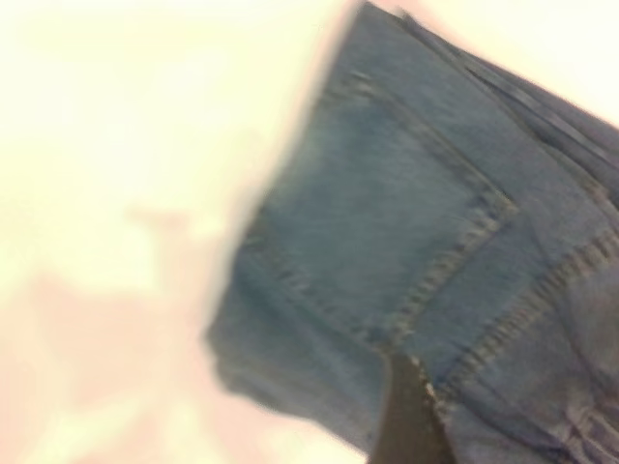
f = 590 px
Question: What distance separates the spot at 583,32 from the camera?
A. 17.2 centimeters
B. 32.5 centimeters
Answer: B

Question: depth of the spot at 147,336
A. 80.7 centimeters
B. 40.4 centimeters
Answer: B

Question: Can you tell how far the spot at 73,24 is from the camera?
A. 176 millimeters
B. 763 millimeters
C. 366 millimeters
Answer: C

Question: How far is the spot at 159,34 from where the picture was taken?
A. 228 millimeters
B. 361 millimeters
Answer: B

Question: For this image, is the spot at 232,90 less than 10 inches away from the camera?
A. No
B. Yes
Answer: A

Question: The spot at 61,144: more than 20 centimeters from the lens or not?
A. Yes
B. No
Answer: A

